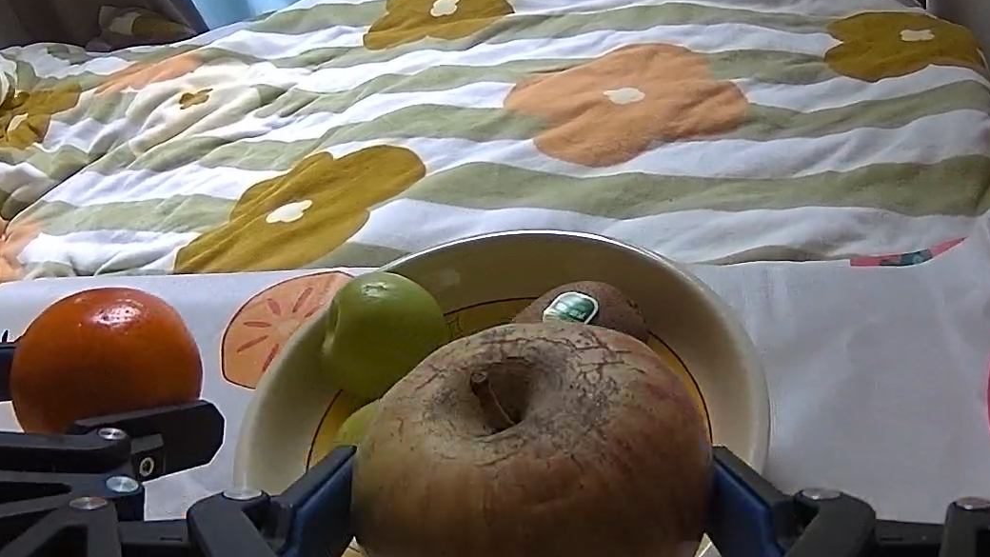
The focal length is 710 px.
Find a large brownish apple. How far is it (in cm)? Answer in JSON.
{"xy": [534, 475], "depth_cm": 10.3}
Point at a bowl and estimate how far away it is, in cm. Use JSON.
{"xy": [481, 282], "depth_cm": 32.8}
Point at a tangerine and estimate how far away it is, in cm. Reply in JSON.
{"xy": [106, 350], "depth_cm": 16.5}
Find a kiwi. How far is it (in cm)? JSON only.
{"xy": [603, 294], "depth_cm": 27.3}
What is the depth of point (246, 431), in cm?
26.2
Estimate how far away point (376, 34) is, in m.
1.127
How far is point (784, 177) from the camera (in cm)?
66.8
